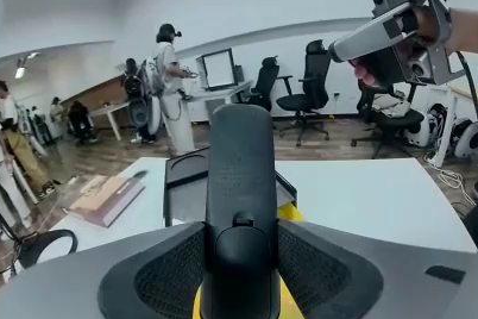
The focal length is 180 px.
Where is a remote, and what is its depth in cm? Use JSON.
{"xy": [241, 183], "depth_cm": 10.3}
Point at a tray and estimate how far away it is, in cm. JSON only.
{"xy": [182, 174], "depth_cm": 35.9}
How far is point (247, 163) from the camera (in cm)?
10.8
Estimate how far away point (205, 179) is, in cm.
35.5
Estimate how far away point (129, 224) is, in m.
0.34
